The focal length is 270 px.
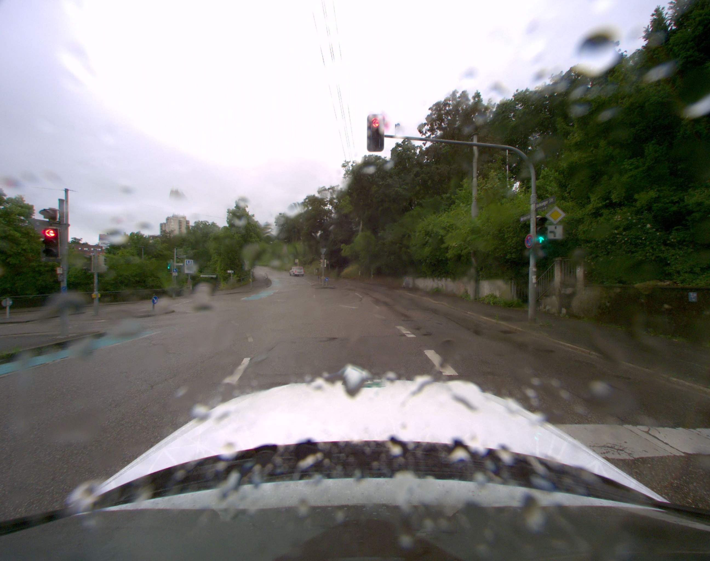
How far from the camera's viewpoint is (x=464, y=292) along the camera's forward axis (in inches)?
665

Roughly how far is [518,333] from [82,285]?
31369mm

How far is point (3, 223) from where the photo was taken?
19.8 metres

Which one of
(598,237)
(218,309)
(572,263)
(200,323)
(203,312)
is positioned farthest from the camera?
(218,309)

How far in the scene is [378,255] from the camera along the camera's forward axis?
34.6 metres

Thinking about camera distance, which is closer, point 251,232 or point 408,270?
point 408,270

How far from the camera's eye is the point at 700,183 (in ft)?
21.1

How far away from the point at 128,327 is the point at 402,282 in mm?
23491

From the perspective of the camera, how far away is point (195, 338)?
7.14m

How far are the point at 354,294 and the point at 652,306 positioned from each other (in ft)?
51.9

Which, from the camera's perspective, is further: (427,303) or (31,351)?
(427,303)

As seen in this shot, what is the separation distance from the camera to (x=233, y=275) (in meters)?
33.9

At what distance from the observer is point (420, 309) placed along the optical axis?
40.1 ft

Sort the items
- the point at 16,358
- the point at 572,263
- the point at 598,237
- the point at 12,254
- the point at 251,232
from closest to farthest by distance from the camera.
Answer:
the point at 16,358, the point at 598,237, the point at 572,263, the point at 12,254, the point at 251,232

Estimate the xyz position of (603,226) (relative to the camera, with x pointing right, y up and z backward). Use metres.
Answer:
(6.71, 1.43, -7.31)

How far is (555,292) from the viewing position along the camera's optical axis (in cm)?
955

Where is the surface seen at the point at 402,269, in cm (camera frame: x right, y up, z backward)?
(447, 102, -2810)

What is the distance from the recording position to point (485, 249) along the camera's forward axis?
42.3ft

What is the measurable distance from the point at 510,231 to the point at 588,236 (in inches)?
131

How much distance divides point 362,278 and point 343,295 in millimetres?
20828

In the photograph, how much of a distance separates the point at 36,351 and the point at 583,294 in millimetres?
15206

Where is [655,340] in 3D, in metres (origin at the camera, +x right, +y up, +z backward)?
(6.51, -1.35, -5.85)

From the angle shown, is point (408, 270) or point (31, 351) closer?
point (31, 351)
